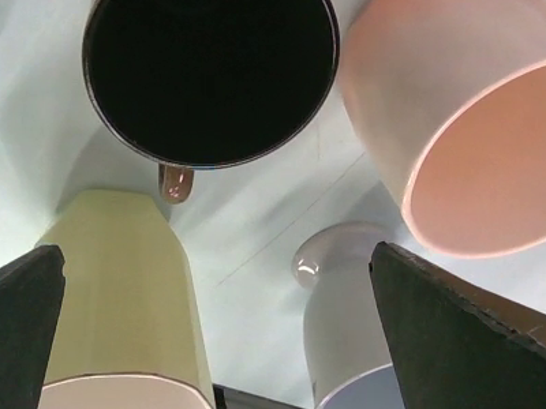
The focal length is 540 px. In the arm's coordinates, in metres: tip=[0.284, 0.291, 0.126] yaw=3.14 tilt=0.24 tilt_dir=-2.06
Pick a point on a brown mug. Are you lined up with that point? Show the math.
Brown mug: pixel (212, 30)
Where the gripper would land: (204, 176)
Offset right in the picture ≈ 0.009 m
Offset up in the picture ≈ 0.026 m
Picture right, in the arm's axes = (cos(yaw), sin(yaw)) = (cos(3.14), sin(3.14)) = (-1.000, 0.002)
Picture up, in the arm's axes = (-sin(yaw), cos(yaw)) = (-0.002, -1.000)
Move = offset right × picture right + offset up × picture up = 0.009 × (-1.000, 0.002) + 0.026 × (-0.002, -1.000) = (-0.009, -0.026) m
Target = tip + move = (0.284, 0.291) + (-0.009, -0.026) = (0.275, 0.265) m
Length of the move = √((-0.009)² + (-0.026)²) = 0.028 m
Lined up (within 0.02 m)? 0.028 ≥ 0.02, so no
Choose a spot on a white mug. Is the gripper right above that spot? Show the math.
White mug: pixel (358, 400)
Where the gripper would land: (204, 176)
Offset right in the picture ≈ 0.078 m
Offset up in the picture ≈ -0.163 m
Picture right, in the arm's axes = (cos(yaw), sin(yaw)) = (cos(3.14), sin(3.14)) = (-1.000, 0.002)
Picture up, in the arm's axes = (-sin(yaw), cos(yaw)) = (-0.002, -1.000)
Move = offset right × picture right + offset up × picture up = 0.078 × (-1.000, 0.002) + (-0.163) × (-0.002, -1.000) = (-0.078, 0.163) m
Target = tip + move = (0.284, 0.291) + (-0.078, 0.163) = (0.206, 0.454) m
Length of the move = √((-0.078)² + 0.163²) = 0.181 m
Lined up (within 0.02 m)? 0.181 ≥ 0.02, so no
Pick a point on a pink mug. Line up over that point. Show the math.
Pink mug: pixel (482, 134)
Where the gripper would land: (204, 176)
Offset right in the picture ≈ 0.128 m
Offset up in the picture ≈ -0.023 m (measured in the arm's xy plane; from this camera angle, the point appears above the landing spot)
Picture right, in the arm's axes = (cos(yaw), sin(yaw)) = (cos(3.14), sin(3.14)) = (-1.000, 0.002)
Picture up, in the arm's axes = (-sin(yaw), cos(yaw)) = (-0.002, -1.000)
Move = offset right × picture right + offset up × picture up = 0.128 × (-1.000, 0.002) + (-0.023) × (-0.002, -1.000) = (-0.128, 0.023) m
Target = tip + move = (0.284, 0.291) + (-0.128, 0.023) = (0.156, 0.314) m
Length of the move = √((-0.128)² + 0.023²) = 0.130 m
Lined up before the move (within 0.02 m)? 0.130 ≥ 0.02, so no
